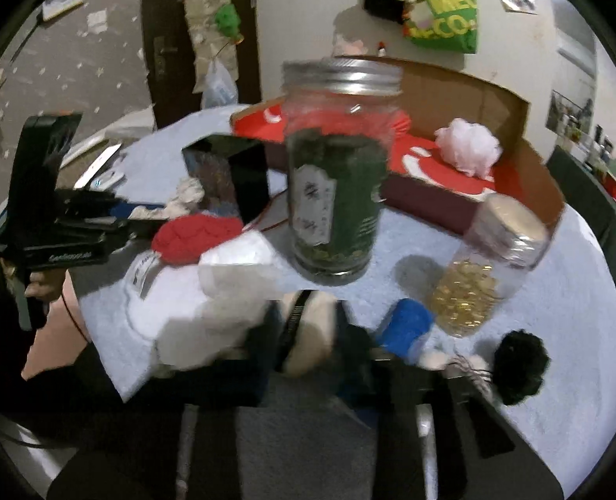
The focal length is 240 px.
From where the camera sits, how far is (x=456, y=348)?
0.377ft

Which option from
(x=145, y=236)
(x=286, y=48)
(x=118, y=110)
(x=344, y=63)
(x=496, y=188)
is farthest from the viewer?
(x=286, y=48)

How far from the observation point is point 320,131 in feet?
0.303

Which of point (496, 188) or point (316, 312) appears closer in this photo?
point (316, 312)

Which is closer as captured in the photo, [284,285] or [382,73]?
[382,73]

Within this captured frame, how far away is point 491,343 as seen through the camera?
0.112 meters

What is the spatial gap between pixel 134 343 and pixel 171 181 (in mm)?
222

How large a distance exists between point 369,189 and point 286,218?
0.106m

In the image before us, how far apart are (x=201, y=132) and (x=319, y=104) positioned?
0.432m

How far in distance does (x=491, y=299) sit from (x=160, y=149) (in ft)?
1.684

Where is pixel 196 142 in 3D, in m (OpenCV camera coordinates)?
(-0.101, -0.098, 0.187)

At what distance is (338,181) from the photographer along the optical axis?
0.104 m

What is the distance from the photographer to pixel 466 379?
2.59 inches

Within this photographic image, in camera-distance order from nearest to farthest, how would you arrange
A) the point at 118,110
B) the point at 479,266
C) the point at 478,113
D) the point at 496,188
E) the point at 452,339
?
the point at 479,266, the point at 452,339, the point at 496,188, the point at 478,113, the point at 118,110

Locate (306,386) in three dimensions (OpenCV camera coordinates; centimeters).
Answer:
(-0.1, 6.9, 10.8)

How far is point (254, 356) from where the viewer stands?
7.7 cm

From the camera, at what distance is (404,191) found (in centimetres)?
18.3

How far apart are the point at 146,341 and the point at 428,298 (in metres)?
0.186

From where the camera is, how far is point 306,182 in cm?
11.0

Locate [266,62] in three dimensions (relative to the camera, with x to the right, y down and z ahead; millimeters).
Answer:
(-276, -1263, 1248)

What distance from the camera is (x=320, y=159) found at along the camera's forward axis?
100 millimetres

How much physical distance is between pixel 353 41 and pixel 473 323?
139.1 cm
